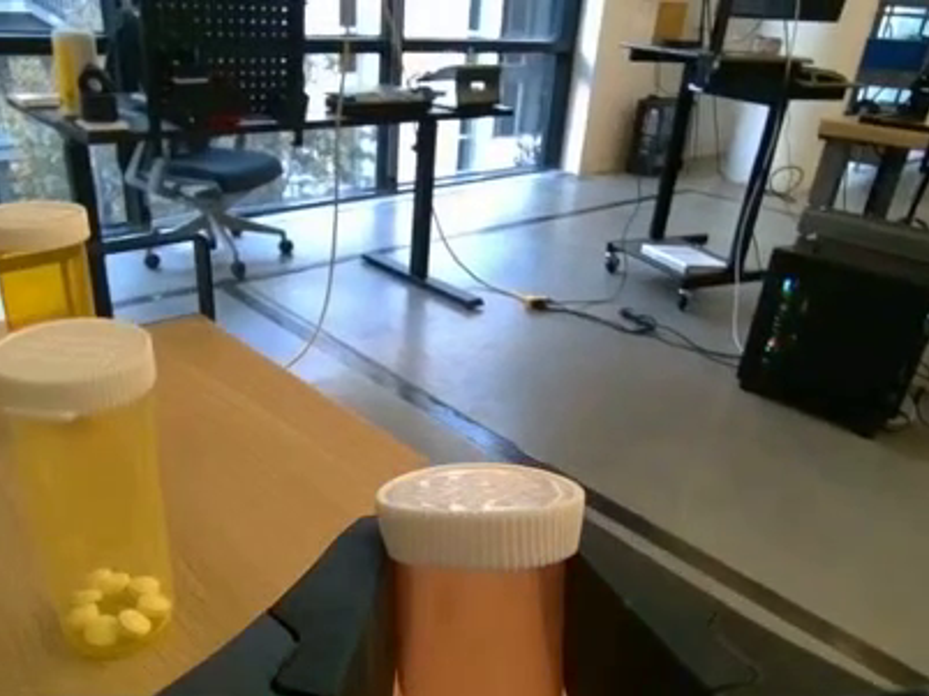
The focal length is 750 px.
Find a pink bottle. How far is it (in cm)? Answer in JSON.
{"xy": [481, 521], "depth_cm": 8.4}
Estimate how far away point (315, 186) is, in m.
3.884
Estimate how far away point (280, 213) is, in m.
3.813
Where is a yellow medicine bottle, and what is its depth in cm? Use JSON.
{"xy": [72, 368], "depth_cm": 11.9}
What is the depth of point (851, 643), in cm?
153.4
